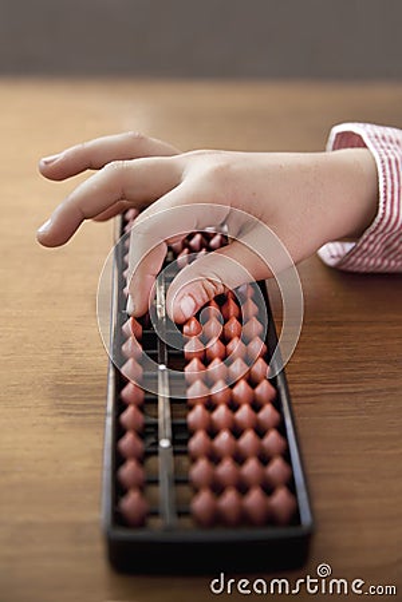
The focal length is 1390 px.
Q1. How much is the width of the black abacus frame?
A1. approx. 7.2 cm

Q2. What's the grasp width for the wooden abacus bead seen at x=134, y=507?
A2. approx. 1.3 cm

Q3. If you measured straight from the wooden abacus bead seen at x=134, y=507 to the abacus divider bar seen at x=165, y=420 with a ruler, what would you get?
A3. approx. 4.7 cm

